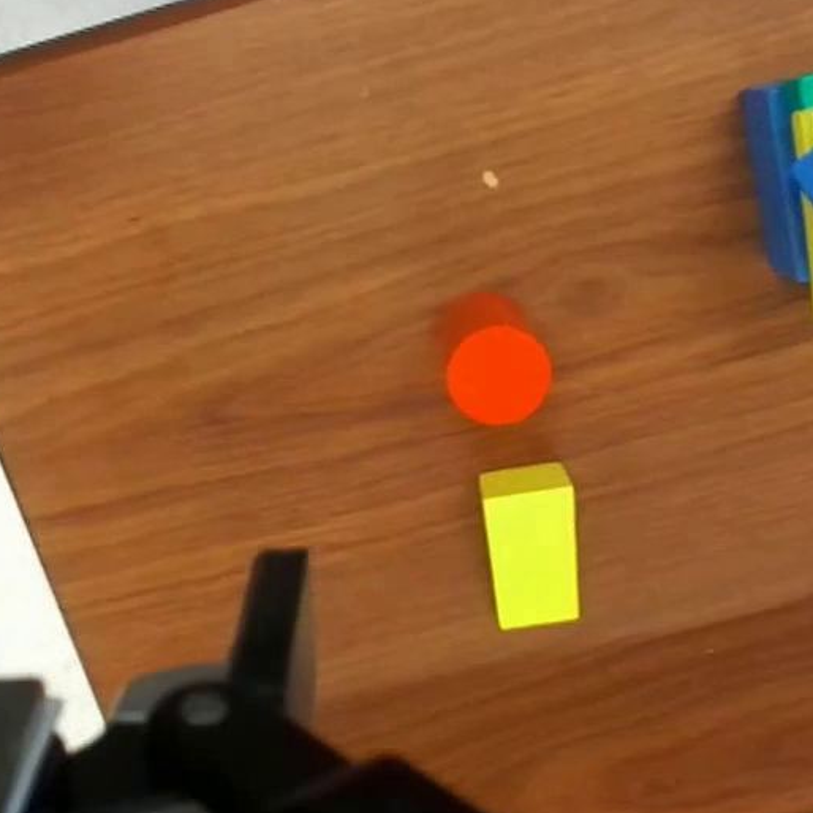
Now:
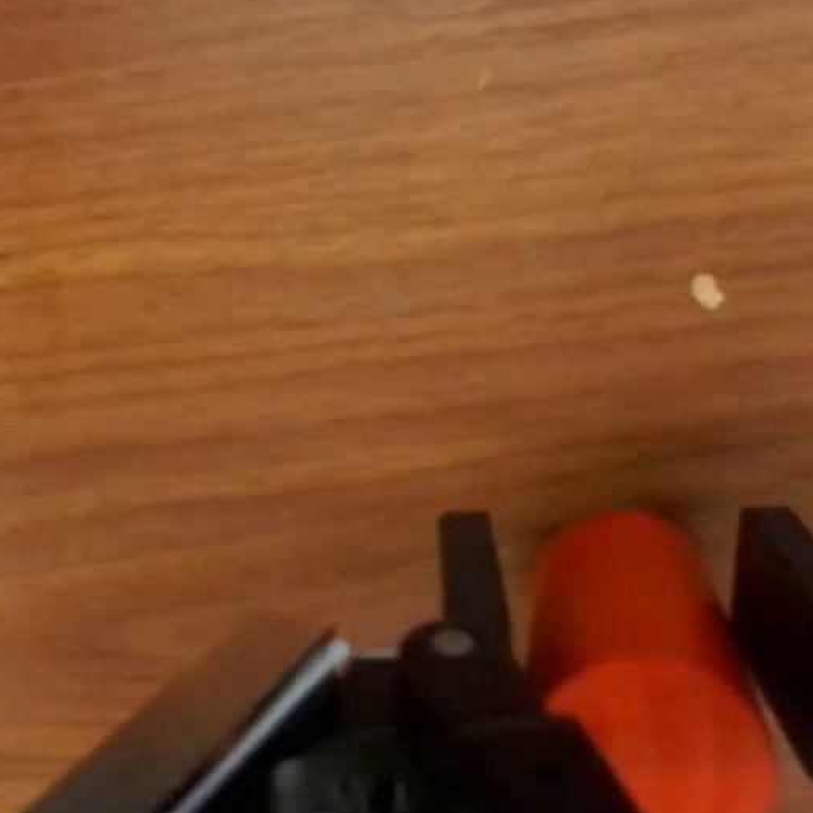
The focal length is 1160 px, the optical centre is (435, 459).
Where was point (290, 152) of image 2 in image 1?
[276, 142]
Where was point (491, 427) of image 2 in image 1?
[398, 263]
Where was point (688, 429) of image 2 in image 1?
[494, 247]
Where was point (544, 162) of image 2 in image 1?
[402, 128]
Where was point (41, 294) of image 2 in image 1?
[158, 235]
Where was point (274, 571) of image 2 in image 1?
[300, 359]
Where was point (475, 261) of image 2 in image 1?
[376, 182]
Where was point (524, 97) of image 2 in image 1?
[386, 98]
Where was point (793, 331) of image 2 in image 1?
[534, 190]
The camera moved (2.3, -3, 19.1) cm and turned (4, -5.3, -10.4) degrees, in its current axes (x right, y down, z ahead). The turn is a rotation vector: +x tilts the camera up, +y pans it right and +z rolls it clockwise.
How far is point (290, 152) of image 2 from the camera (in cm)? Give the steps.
Match in image 1: (276, 142)
Lens distortion: small
Corrected for the turn = (276, 142) rotated by (-4, 5.3, 10.4) degrees = (437, 216)
Disparity in x = 437 − 290 = 147 px
Pixels from centre = 437 − 435 = 2 px
Depth = (focal length × move right − pixels from centre × move ahead) ÷ disparity = (1160 × 2.3 − 2 × 19.1) ÷ 147 = (2668 − 38.2) ÷ 147 = 2629.8 ÷ 147 = 17.9 cm
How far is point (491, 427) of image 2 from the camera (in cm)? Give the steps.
Match in image 1: (398, 263)
Lens distortion: small
Corrected for the turn = (398, 263) rotated by (-4, 5.3, 10.4) degrees = (533, 351)
Disparity in y = 351 − 427 = -76 px
Pixels from centre = 351 − 459 = -108 px
Depth = (focal length × move down − pixels from centre × move ahead) ÷ disparity = (1160 × (-3) − (-108) × 19.1) ÷ (-76) = (-3480 − (-2062.8)) ÷ (-76) = -1417.2 ÷ (-76) = 18.6 cm
